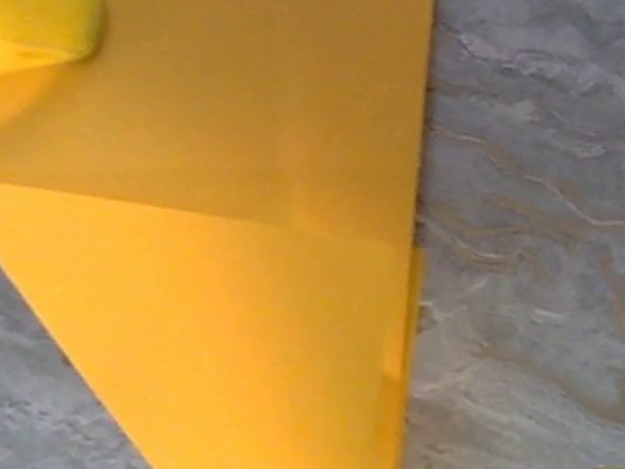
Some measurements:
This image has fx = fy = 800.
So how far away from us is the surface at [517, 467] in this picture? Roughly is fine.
It's 0.16 meters away.
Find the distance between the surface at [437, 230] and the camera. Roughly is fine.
The camera is 0.17 meters from the surface at [437, 230].
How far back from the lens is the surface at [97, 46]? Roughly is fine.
The surface at [97, 46] sits about 0.17 meters away.
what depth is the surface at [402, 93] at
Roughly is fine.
Estimated at 0.17 meters.
